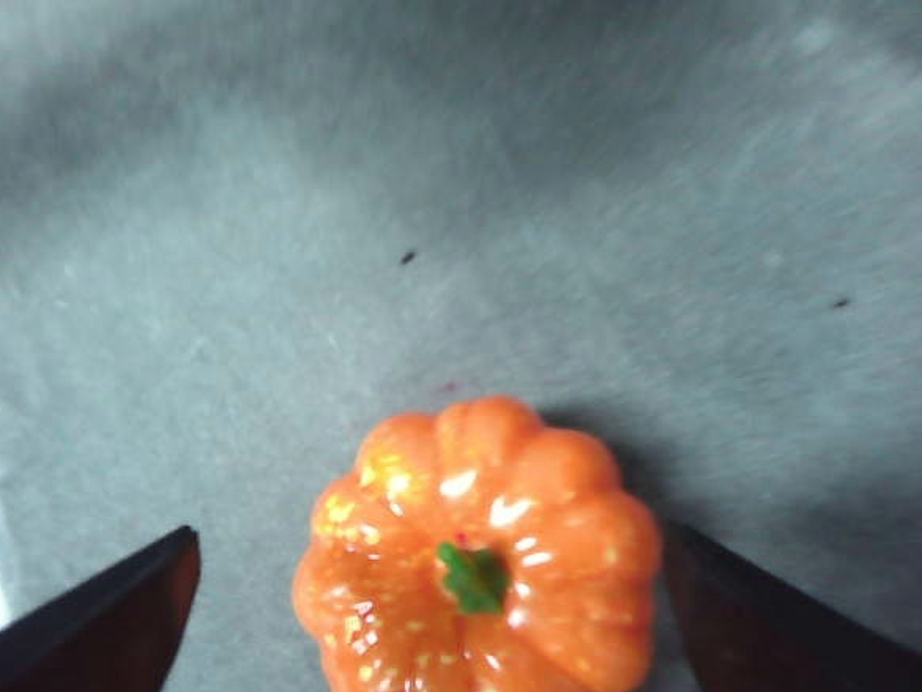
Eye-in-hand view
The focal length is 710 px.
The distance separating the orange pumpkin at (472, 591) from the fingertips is 2.2cm.
